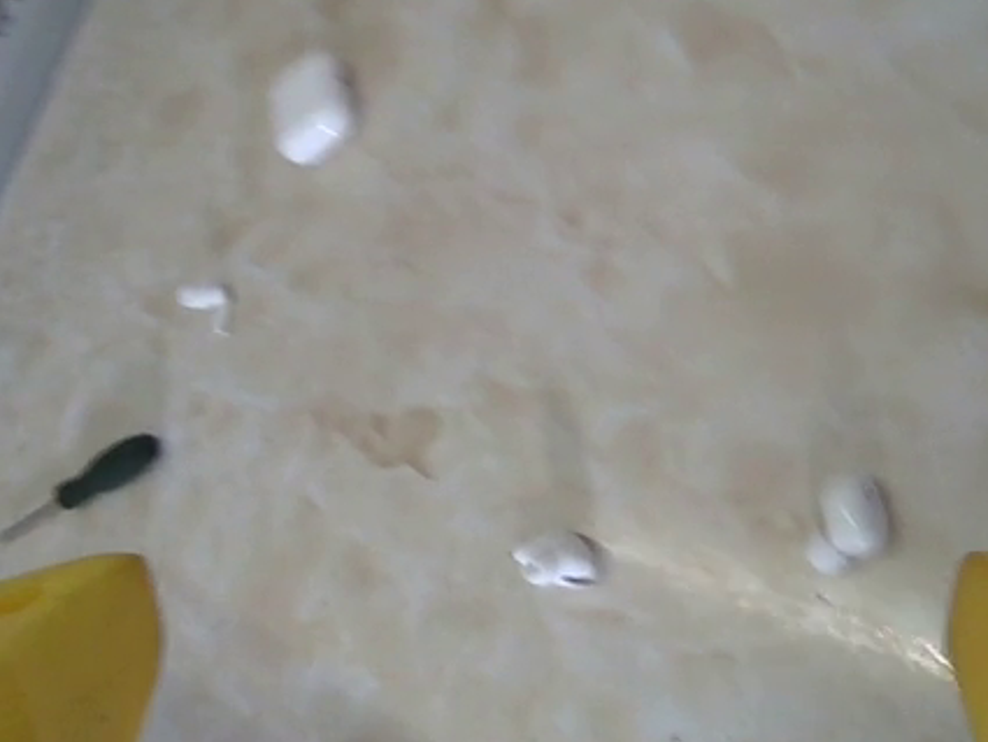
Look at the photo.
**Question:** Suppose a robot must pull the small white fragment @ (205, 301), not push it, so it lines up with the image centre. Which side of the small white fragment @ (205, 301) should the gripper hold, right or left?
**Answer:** right

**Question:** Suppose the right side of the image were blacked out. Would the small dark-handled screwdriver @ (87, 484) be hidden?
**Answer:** no

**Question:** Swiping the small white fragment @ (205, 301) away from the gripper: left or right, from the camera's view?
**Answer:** left

